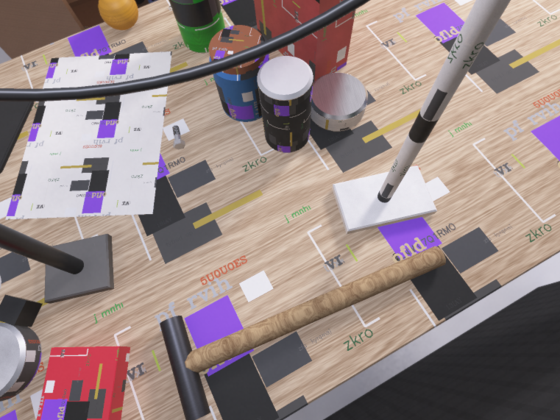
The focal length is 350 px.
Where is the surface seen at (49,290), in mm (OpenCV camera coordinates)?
(-287, 101, 437)

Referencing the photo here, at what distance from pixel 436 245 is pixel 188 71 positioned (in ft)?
1.231

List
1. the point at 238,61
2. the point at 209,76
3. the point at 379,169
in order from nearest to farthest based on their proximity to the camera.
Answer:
the point at 238,61 < the point at 379,169 < the point at 209,76

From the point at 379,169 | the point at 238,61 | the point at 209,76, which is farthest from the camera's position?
the point at 209,76

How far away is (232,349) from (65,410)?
0.185 m

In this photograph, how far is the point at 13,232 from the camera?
1.107ft

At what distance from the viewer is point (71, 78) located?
588 millimetres

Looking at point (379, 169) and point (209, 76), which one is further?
point (209, 76)

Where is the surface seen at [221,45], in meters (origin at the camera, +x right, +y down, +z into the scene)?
(-0.074, -0.209, 0.450)

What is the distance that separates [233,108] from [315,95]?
11.8 centimetres

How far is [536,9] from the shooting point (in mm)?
600

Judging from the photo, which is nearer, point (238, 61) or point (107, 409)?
point (238, 61)

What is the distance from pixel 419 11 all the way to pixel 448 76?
0.445 meters

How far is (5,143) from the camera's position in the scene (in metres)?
0.533

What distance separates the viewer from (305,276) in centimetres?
44.5

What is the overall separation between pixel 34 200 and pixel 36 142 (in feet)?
0.331

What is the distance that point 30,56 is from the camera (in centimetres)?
61.2

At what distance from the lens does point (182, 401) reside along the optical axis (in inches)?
14.85

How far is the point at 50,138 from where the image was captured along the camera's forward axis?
54.3cm

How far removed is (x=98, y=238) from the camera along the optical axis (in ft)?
1.511

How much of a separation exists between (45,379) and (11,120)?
0.398 metres

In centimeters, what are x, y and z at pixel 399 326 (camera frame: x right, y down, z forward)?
(14.1, 13.8, 41.8)
